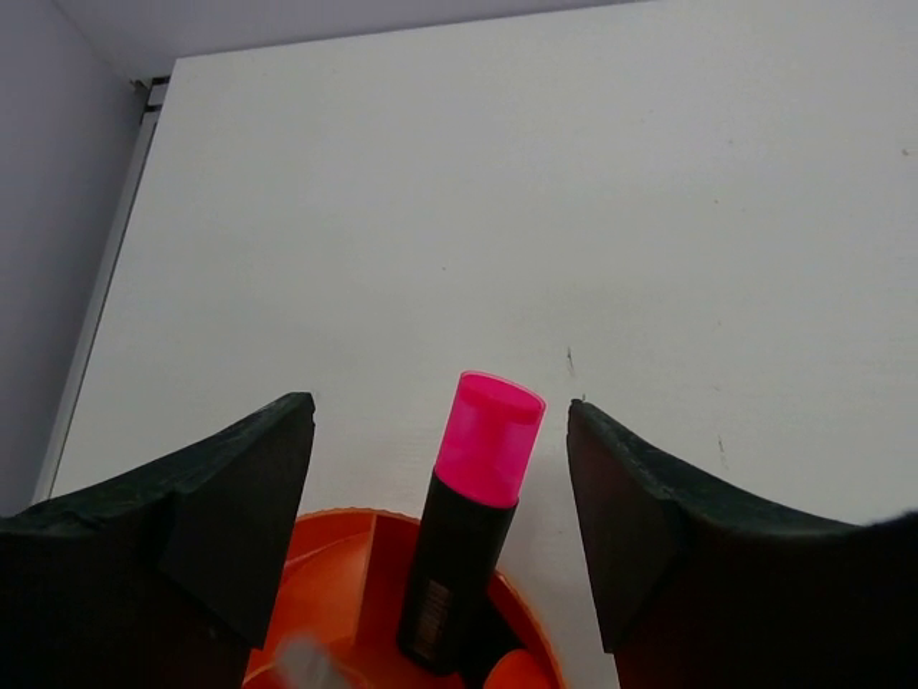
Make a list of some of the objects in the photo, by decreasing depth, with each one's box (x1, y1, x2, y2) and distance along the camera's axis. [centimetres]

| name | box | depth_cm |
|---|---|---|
| orange bowl | [244, 508, 565, 689] | 19.0 |
| pink and black marker | [397, 372, 545, 675] | 15.4 |

